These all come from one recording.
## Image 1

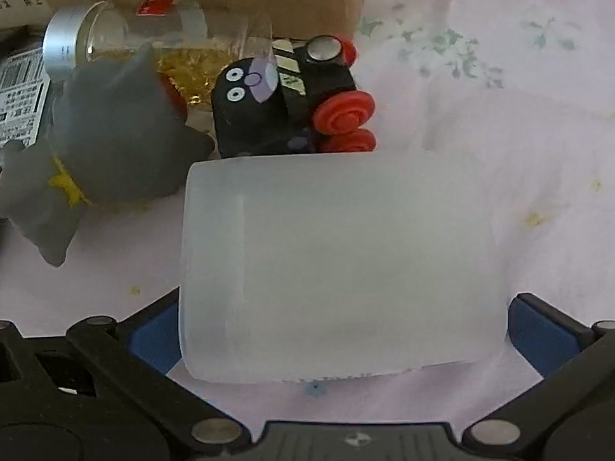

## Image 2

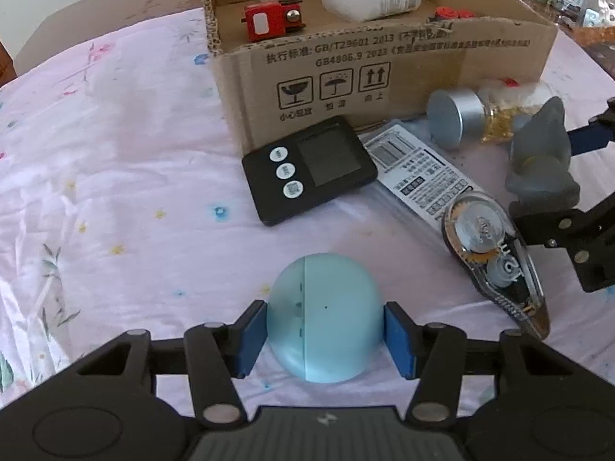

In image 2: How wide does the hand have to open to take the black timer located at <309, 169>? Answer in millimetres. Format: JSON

{"result_mm": 68}

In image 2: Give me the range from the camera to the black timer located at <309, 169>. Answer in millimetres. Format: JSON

{"result_mm": 194}

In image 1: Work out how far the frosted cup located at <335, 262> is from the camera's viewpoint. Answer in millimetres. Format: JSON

{"result_mm": 118}

